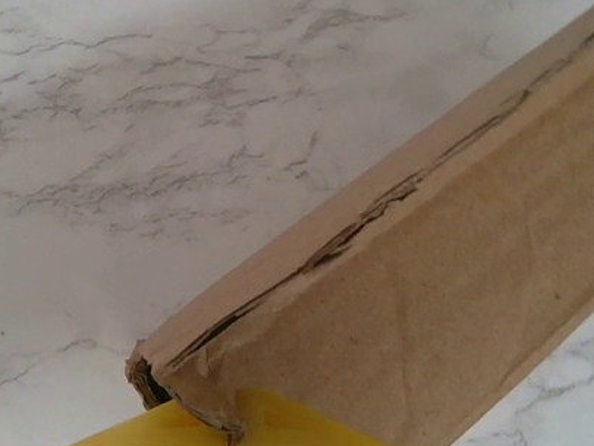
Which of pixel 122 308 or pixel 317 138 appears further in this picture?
pixel 317 138

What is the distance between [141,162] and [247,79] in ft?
0.25

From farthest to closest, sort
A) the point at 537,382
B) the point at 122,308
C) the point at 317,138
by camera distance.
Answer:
the point at 317,138 → the point at 537,382 → the point at 122,308

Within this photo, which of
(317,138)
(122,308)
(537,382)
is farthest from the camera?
(317,138)

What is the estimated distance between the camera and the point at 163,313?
0.27 metres

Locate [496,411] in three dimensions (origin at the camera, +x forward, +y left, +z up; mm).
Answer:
(279, -93, -89)

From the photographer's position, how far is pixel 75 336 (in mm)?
258

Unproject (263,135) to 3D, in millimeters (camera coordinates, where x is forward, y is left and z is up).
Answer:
(312, 19, 47)

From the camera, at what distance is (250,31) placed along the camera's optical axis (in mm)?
335

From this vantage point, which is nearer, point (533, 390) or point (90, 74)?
point (533, 390)

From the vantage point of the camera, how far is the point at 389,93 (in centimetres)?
33.4

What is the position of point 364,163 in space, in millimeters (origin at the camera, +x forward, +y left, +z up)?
(316, -35, 32)

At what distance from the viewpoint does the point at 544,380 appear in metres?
0.29

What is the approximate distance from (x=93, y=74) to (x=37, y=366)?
6.28 inches

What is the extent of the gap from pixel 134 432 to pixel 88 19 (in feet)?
0.99

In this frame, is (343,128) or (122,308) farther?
(343,128)

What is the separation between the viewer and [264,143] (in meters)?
0.31

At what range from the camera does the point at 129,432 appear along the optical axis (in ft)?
0.24

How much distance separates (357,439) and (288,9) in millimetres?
311

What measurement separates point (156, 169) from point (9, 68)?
103mm

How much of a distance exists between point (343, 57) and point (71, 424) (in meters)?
0.24

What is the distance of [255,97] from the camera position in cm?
32.0

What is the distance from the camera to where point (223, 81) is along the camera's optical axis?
0.32 meters
